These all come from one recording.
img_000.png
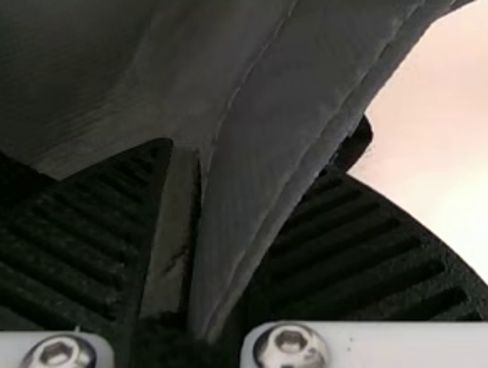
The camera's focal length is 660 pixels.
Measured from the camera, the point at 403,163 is 371 mm away.
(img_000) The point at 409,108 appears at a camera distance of 375 mm.
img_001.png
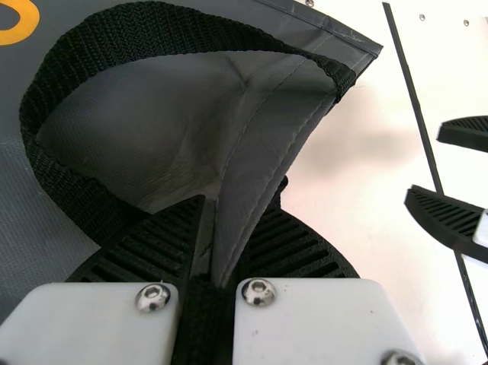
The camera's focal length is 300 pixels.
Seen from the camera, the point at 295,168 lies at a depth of 372 mm.
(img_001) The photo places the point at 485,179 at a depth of 516 mm.
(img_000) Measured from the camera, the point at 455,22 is 392 mm away.
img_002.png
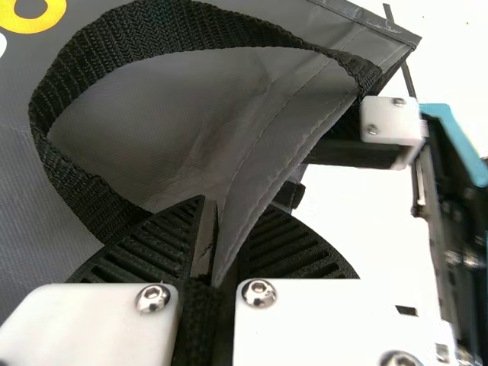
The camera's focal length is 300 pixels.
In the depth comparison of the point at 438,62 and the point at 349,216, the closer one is the point at 349,216.
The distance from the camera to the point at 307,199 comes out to 370 mm.
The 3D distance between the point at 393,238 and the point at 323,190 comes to 130 mm.
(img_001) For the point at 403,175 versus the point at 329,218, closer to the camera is the point at 329,218.
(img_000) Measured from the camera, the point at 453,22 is 392 mm away.
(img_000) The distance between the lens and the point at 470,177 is 387 mm.
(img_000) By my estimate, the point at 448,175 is 382 mm from the camera.
